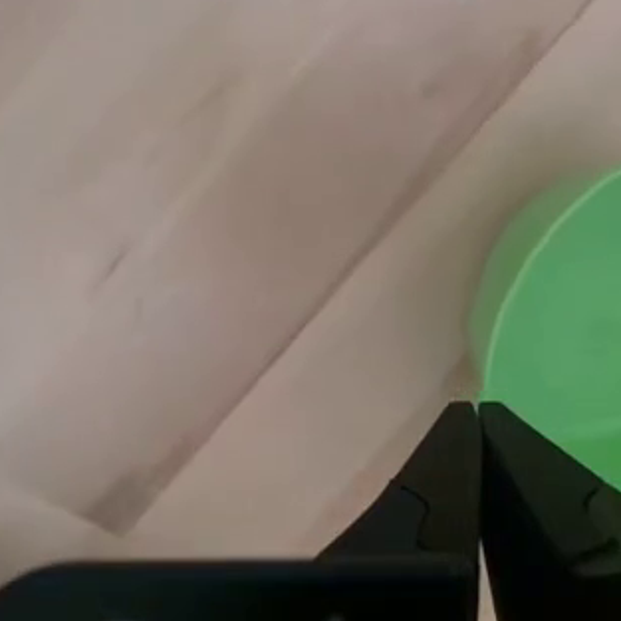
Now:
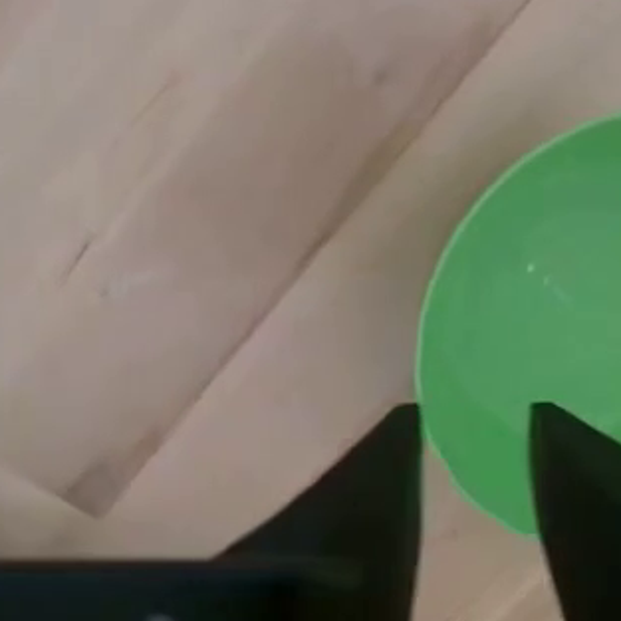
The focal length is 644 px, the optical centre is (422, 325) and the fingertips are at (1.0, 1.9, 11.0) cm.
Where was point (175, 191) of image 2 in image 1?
[218, 203]
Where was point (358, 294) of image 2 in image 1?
[397, 304]
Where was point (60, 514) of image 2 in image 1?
[80, 534]
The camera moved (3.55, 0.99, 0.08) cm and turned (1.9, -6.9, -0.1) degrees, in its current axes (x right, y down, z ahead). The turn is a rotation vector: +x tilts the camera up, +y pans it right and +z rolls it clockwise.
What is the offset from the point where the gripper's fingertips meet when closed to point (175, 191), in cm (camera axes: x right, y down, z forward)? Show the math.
In image 1: (218, 203)
Lens distortion: small
Without the rotation = (218, 203) rotated by (-1.9, 6.9, 0.1) degrees = (302, 228)
Shift in x = 302 − 175 = 127 px
Pixels from centre = 302 − 422 = -120 px
Depth = (focal length × move right − pixels from centre × move ahead) ÷ shift = (644 × 3.55 − (-120) × 0.08) ÷ 127 = (2286.2 − (-9.6)) ÷ 127 = 2295.8 ÷ 127 = 18.1 cm
Right of the camera = (x − centre x) × depth ÷ focal length = (175 − 422) × 18.1 ÷ 644 = -6.9 cm
Down from the camera = (y − centre y) × depth ÷ focal length = (191 − 325) × 18.1 ÷ 644 = -3.8 cm
Offset = (right, down, depth) − fingertips = (-6.9, -3.8, 18.1) − (1.0, 1.9, 11.0) = (-7.9, -5.7, 7.1) cm
If I closed now, would that point be between the fingertips? no
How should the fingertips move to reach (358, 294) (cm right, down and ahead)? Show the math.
In image 1: (397, 304)
Lens distortion: small
Without the rotation = (397, 304) rotated by (-1.9, 6.9, 0.1) degrees = (475, 325)
Shift in x = 475 − 358 = 117 px
Pixels from centre = 475 − 422 = 53 px
Depth = (focal length × move right − pixels from centre × move ahead) ÷ shift = (644 × 3.55 − 53 × 0.08) ÷ 117 = (2286.2 − 4.24) ÷ 117 = 2281.96 ÷ 117 = 19.5 cm
Right of the camera = (x − centre x) × depth ÷ focal length = (358 − 422) × 19.5 ÷ 644 = -1.9 cm
Down from the camera = (y − centre y) × depth ÷ focal length = (294 − 325) × 19.5 ÷ 644 = -0.9 cm
Offset = (right, down, depth) − fingertips = (-1.9, -0.9, 19.5) − (1.0, 1.9, 11.0) = (-2.9, -2.8, 8.5) cm
If I closed now, would that point be between the fingertips? no
